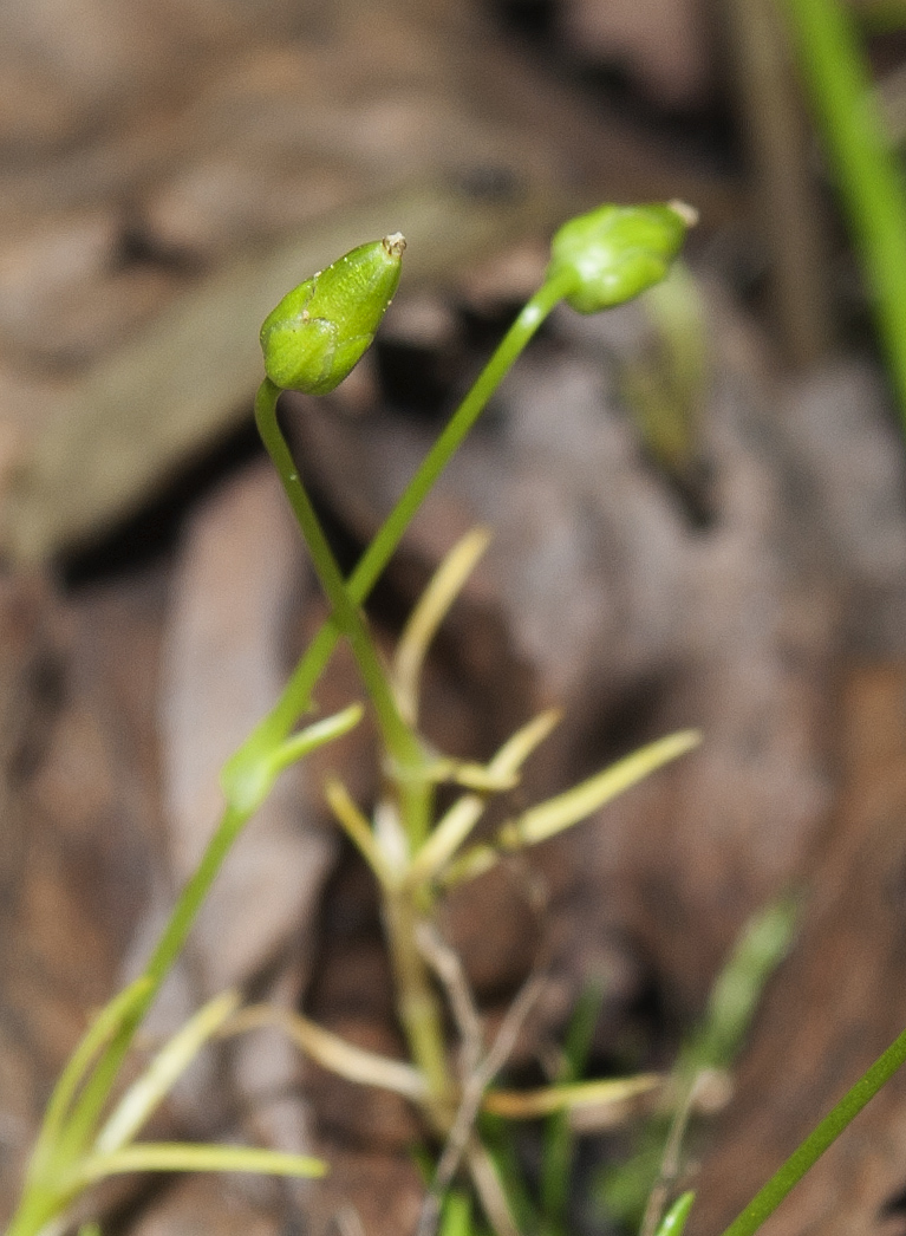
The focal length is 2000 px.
At what distance from the camera does the narrow linear leaf at (193, 1162) appear?
[1] 3.3 centimeters
[2] 5.2 centimeters
1
